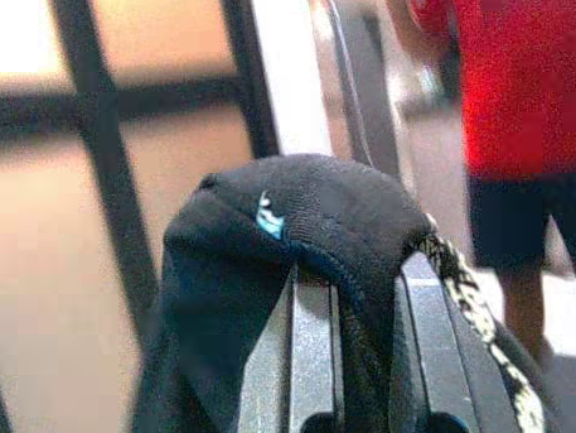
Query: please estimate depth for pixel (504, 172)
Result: 979 mm
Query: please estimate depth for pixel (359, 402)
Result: 83 mm
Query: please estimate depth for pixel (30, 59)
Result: 686 mm
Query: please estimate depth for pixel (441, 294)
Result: 83 mm
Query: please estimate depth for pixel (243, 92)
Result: 980 mm
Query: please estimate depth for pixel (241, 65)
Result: 970 mm
